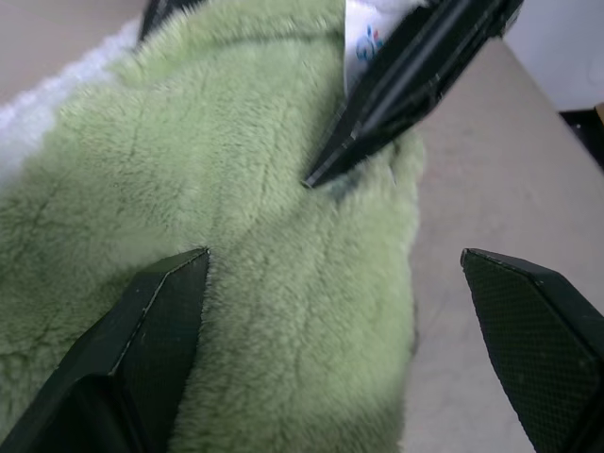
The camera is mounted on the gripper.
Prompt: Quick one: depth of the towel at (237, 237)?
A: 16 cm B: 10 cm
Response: B

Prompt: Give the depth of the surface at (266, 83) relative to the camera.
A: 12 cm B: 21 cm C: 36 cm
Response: A

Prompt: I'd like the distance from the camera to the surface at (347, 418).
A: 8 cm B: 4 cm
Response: A

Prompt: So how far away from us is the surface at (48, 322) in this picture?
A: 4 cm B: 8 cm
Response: B

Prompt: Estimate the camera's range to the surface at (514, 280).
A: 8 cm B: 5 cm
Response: A

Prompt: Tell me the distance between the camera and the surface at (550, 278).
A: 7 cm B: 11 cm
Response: A

